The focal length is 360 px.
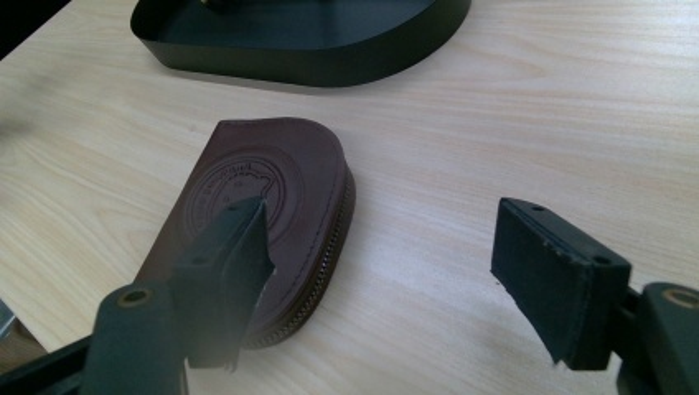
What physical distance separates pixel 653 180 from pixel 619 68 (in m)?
0.064

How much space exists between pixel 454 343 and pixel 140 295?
0.110m

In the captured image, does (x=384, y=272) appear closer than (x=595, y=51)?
Yes

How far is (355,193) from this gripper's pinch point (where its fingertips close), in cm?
6.9

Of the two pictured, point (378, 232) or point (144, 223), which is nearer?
point (378, 232)

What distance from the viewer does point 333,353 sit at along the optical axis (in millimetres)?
146

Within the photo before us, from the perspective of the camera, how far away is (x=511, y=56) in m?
0.197

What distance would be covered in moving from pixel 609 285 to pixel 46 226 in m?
0.312

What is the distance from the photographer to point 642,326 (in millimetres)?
60

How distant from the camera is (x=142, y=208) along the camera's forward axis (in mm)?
225

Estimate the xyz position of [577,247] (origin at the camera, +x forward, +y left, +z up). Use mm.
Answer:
(70, -45, -10)

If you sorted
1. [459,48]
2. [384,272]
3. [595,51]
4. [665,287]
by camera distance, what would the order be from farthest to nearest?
[459,48]
[595,51]
[384,272]
[665,287]

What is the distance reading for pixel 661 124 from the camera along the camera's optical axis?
15.3 cm

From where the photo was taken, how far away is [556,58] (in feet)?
0.616

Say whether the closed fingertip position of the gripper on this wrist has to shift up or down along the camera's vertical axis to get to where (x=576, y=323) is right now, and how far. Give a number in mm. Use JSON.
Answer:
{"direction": "down", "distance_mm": 18}

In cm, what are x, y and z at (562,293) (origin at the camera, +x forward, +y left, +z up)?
(7.1, -4.3, -1.9)

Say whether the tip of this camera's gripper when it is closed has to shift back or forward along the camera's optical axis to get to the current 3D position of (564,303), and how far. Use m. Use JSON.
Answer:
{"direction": "back", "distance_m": 0.042}

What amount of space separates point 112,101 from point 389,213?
0.908ft

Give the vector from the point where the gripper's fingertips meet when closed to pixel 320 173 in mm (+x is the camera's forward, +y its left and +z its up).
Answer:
(49, 22, 17)

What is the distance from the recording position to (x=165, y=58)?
292 mm

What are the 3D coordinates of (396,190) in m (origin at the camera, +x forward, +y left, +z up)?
(0.176, -0.023, 0.003)

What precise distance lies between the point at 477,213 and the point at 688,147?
0.087 m

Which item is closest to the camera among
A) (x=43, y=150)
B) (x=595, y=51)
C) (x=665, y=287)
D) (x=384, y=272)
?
(x=665, y=287)

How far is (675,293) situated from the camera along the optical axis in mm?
61

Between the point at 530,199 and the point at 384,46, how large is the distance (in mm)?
113

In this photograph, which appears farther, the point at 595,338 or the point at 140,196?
the point at 140,196

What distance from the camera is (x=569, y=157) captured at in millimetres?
159
